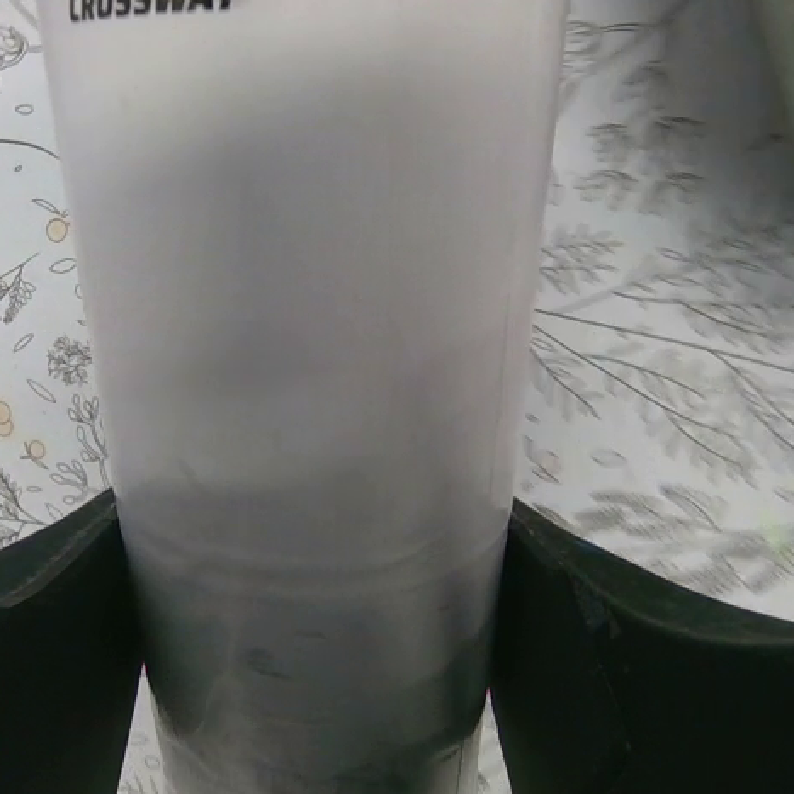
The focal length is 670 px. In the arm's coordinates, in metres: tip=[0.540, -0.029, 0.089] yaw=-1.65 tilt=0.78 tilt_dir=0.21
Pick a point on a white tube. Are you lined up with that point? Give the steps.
White tube: pixel (306, 172)
Spot straight below the gripper: (315, 488)
Offset right in the picture ≈ 0.021 m
Offset up in the picture ≈ 0.052 m
Picture right, in the arm's axes = (cos(yaw), sin(yaw)) = (cos(-1.65), sin(-1.65)) = (-0.079, -0.997)
Picture up, in the arm's axes = (-sin(yaw), cos(yaw)) = (0.997, -0.079)
Move = offset right × picture right + offset up × picture up = 0.021 × (-0.079, -0.997) + 0.052 × (0.997, -0.079) = (0.050, -0.025) m
Goal = tip + move = (0.540, -0.029) + (0.050, -0.025) = (0.590, -0.054) m
Distance to move = √(0.050² + (-0.025)²) = 0.056 m
Lined up (within 0.02 m)? 0.056 ≥ 0.02, so no
